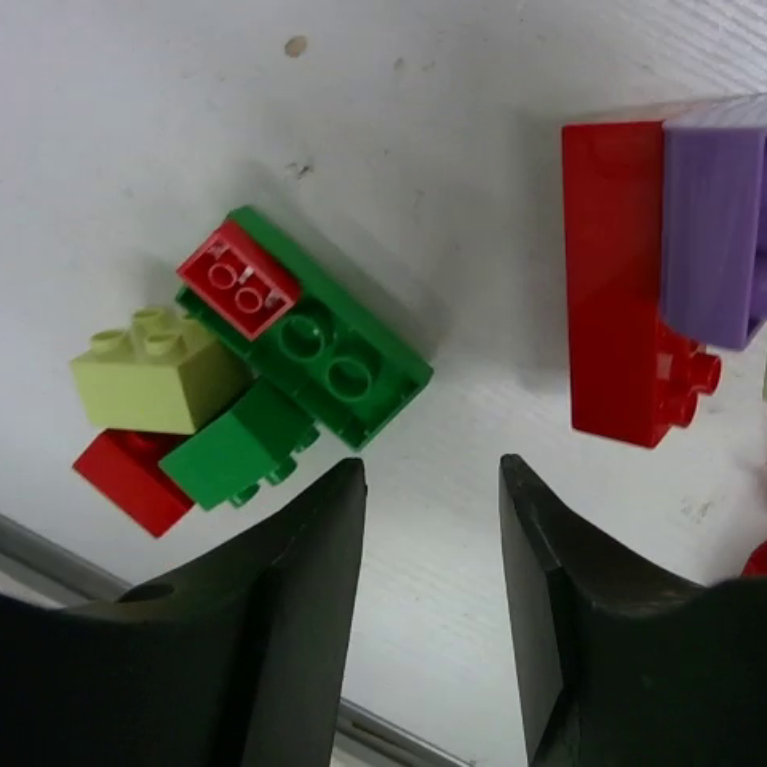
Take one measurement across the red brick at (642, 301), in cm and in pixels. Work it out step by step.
Physical size ≈ 6.3 cm
Edge pixels: (636, 123), (647, 448)
Apparent size = √((647 − 636)² + (448 − 123)²) = 325 px
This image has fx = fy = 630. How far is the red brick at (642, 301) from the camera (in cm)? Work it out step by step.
Distance = focal length × physical size / apparent size = 630 × 6.3 / 325 = 12.2 cm
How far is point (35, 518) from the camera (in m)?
0.243
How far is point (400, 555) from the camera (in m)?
0.210
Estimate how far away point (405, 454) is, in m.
0.190
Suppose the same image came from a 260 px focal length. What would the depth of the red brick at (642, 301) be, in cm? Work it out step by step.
Distance = focal length × physical size / apparent size = 260 × 6.3 / 325 = 5.0 cm
